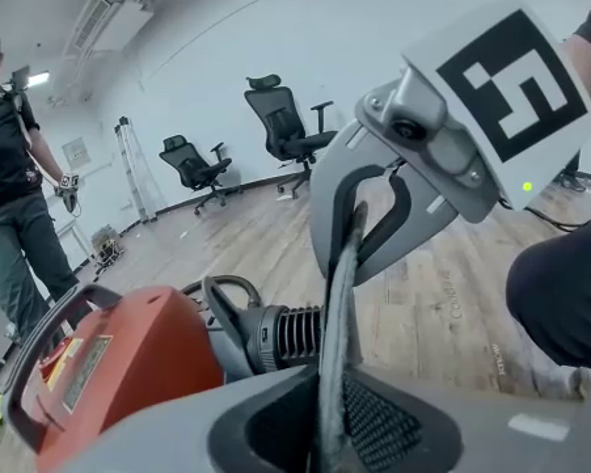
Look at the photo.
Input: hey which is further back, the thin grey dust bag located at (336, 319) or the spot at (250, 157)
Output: The spot at (250, 157) is further.
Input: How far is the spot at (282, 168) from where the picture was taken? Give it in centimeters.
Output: Around 254.2cm.
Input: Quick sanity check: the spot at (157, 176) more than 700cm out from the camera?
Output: no
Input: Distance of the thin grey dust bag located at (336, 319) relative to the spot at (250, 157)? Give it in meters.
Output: Approximately 2.808m.
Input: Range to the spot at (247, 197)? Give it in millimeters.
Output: Estimated at 2445mm.
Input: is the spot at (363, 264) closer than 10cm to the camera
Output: no
